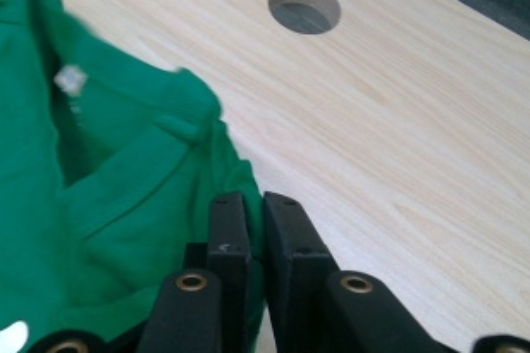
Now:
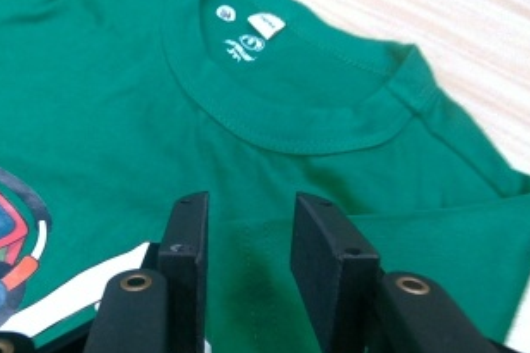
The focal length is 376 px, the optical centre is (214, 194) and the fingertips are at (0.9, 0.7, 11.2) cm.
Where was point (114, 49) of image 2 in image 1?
[5, 129]
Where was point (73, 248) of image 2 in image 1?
out of view
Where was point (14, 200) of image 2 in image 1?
out of view
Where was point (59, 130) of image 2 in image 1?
out of view
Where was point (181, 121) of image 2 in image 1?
[60, 205]
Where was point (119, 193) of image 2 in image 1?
out of view
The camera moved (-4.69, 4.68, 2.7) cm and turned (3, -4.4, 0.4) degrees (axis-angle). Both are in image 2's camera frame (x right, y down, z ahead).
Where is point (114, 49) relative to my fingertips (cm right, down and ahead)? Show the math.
Match in image 1: (5, 129)
Lens distortion: small
With the camera's turn undone = (5, 129) rotated by (-3, 4.4, -0.4) degrees = (42, 152)
Parallax in y = 152 - 49 = 103 px
Pixels from centre = 152 - 194 = -42 px
Depth = (focal length · move down - pixels from centre · move ahead) / parallax = (376 · 4.68 - (-42) · 2.7) / 103 = (1759.68 - (-113.4)) / 103 = 1873.08 / 103 = 18.2 cm
Right of the camera = (x - centre x) · depth / focal length = (114 - 214) · 18.2 / 376 = -4.8 cm
Down from the camera = (y - centre y) · depth / focal length = (49 - 194) · 18.2 / 376 = -7.0 cm
Offset = (right, down, depth) - fingertips = (-4.8, -7.0, 18.2) - (0.9, 0.7, 11.2) = (-5.7, -7.7, 7.0) cm
Would closing now pinch that exact spot? no
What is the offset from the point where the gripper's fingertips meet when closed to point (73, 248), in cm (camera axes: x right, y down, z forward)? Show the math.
Match in image 1: out of view, so can't triangulate
Estimated depth ≈ 13.6 cm
Right of the camera = (x - centre x) · depth / focal length = (73 - 214) · 13.6 / 376 = -5.1 cm
Down from the camera = (y - centre y) · depth / focal length = (248 - 194) · 13.6 / 376 = 2.0 cm
Offset = (right, down, depth) - fingertips = (-5.1, 2.0, 13.6) - (0.9, 0.7, 11.2) = (-6.0, 1.3, 2.4) cm
Would closing now pinch that exact spot? no
